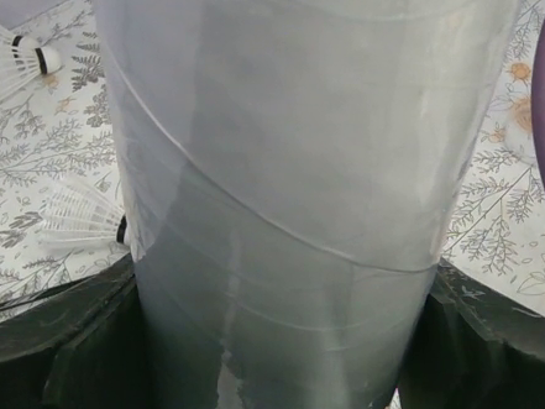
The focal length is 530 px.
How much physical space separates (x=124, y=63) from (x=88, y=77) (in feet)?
1.692

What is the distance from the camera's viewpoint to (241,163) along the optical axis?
68mm

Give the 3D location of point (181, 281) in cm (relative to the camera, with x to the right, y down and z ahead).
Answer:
(-1.4, 1.2, 8.6)

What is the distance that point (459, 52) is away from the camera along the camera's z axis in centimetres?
6.3

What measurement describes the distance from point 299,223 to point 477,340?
0.105ft

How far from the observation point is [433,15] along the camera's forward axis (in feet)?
0.191

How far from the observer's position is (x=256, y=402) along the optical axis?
9.5 centimetres

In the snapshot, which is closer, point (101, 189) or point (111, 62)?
point (111, 62)

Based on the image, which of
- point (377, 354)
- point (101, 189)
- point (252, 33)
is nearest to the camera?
point (252, 33)

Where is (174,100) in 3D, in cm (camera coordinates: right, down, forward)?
(-1.2, -1.3, 6.7)

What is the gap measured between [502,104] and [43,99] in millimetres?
439

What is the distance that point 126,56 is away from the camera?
0.068 meters

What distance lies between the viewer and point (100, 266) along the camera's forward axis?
42.7 centimetres

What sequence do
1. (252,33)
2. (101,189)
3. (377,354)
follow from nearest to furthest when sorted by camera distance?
(252,33) < (377,354) < (101,189)

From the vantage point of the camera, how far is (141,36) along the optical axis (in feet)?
0.212

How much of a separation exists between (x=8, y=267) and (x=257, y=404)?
1.312 ft

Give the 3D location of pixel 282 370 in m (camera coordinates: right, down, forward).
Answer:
(0.002, 0.027, 0.089)

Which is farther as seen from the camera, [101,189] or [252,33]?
[101,189]

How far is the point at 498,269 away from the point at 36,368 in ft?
1.213

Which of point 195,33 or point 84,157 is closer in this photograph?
point 195,33

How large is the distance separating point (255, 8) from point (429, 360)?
0.228 feet

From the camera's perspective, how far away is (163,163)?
0.074 metres

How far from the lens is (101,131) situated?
0.502 meters
